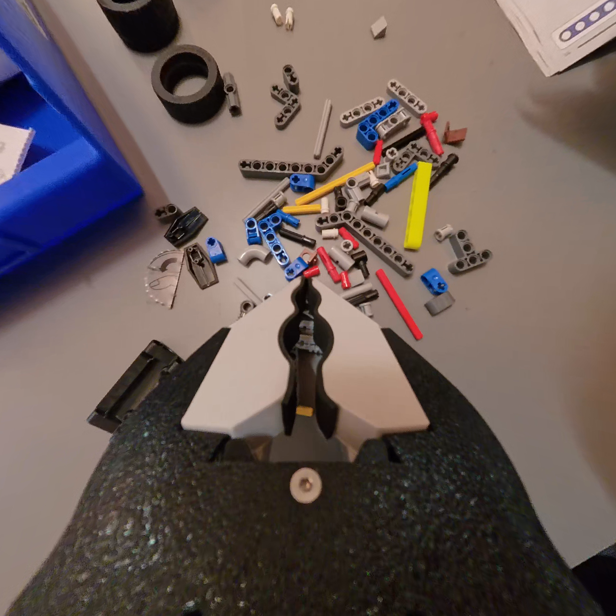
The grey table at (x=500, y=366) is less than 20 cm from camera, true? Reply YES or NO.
YES.
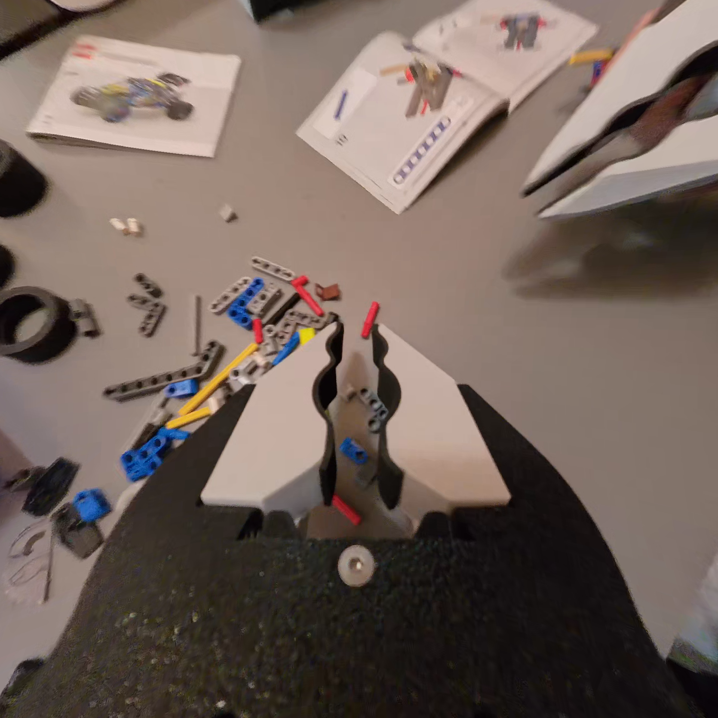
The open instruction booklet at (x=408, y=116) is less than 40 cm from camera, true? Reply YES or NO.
YES.
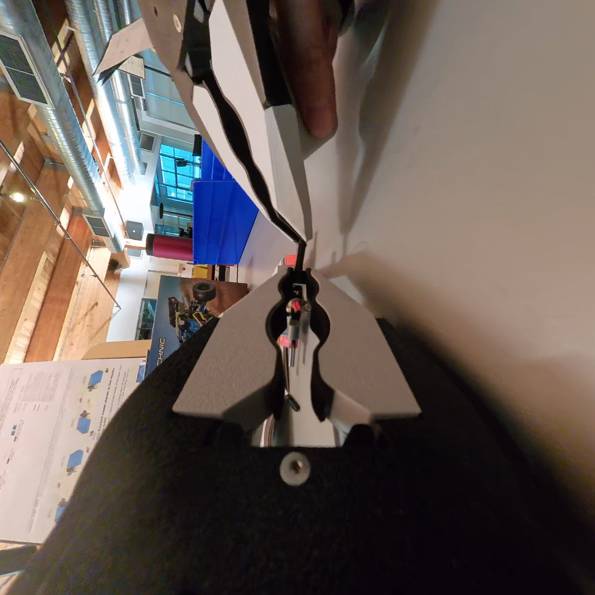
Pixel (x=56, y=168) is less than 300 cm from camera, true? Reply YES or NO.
NO.
